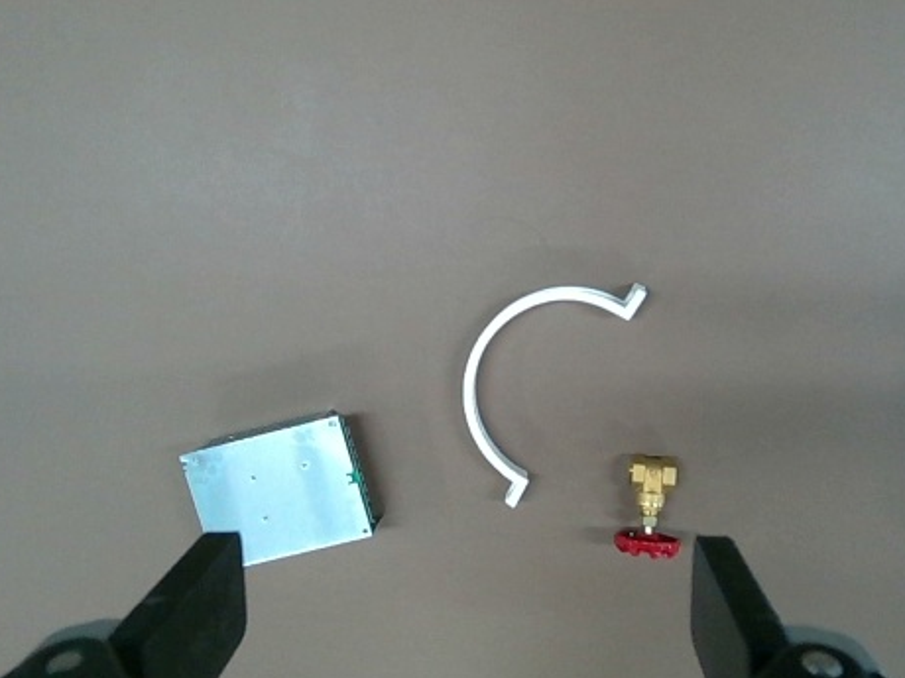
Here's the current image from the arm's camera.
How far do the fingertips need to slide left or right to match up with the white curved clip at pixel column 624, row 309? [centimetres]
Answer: 9.2 centimetres right or so.
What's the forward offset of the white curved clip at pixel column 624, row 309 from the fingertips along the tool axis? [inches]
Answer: 16.3 inches or so.
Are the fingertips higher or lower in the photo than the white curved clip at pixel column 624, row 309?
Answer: The fingertips are lower in the photo.
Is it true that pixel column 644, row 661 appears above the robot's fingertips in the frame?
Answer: No.
